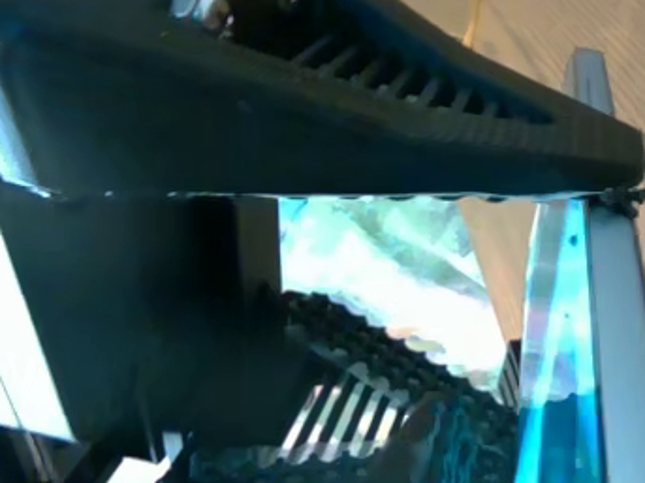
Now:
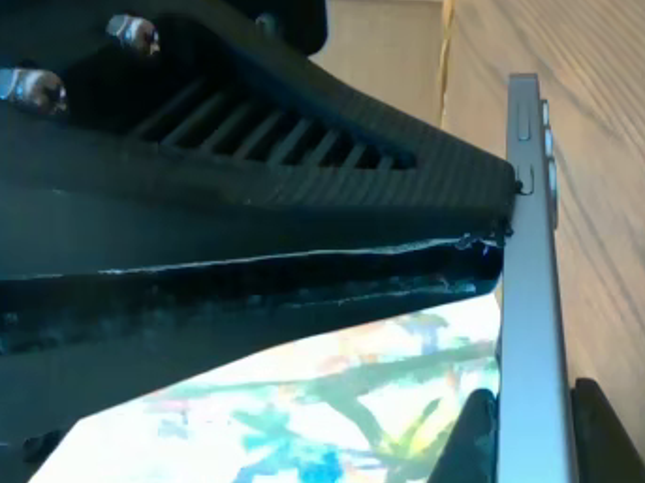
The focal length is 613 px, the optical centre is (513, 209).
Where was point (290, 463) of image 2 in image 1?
hidden
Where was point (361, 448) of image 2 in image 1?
hidden
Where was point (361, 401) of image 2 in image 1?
hidden
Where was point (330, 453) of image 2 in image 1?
hidden
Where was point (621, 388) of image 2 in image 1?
hidden
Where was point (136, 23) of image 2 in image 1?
moved
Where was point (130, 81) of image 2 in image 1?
moved
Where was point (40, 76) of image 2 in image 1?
moved
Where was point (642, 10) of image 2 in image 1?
out of view
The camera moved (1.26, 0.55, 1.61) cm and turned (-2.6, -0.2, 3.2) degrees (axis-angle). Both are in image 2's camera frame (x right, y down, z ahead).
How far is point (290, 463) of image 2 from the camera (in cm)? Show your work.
In image 1: hidden, so can't triangulate
Estimated depth ≈ 117.0 cm
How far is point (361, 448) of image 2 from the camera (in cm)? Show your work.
In image 1: hidden, so can't triangulate
Estimated depth ≈ 119.8 cm
